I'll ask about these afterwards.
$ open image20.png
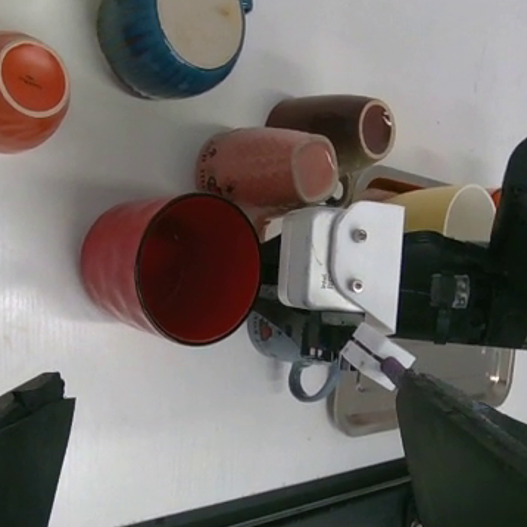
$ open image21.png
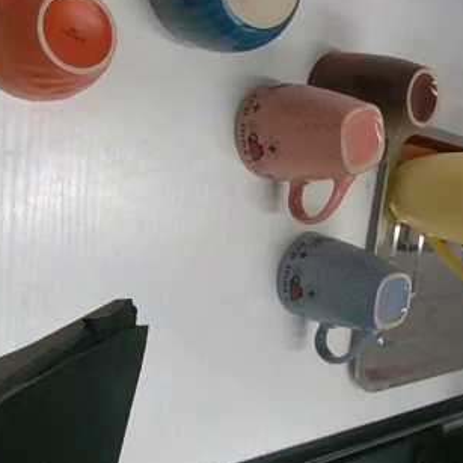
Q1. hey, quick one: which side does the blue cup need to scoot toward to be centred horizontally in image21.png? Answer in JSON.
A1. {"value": "left"}

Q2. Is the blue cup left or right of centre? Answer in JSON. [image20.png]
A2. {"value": "left"}

